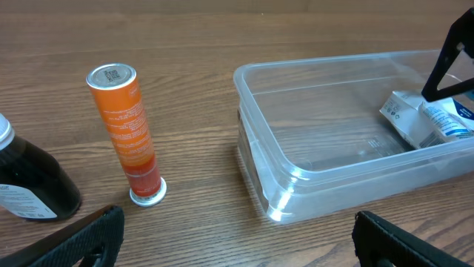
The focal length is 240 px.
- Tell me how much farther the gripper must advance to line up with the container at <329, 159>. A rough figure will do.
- Something like 18 centimeters.
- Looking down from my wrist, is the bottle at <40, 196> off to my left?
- yes
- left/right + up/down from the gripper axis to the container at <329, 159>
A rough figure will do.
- Shift 11 centimeters right and 8 centimeters down.
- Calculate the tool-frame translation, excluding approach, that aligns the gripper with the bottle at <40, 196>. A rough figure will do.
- Go 15 centimeters left and 5 centimeters down.
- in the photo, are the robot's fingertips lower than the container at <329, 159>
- Yes.
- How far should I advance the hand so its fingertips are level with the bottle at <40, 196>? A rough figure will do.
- Around 7 centimeters forward.
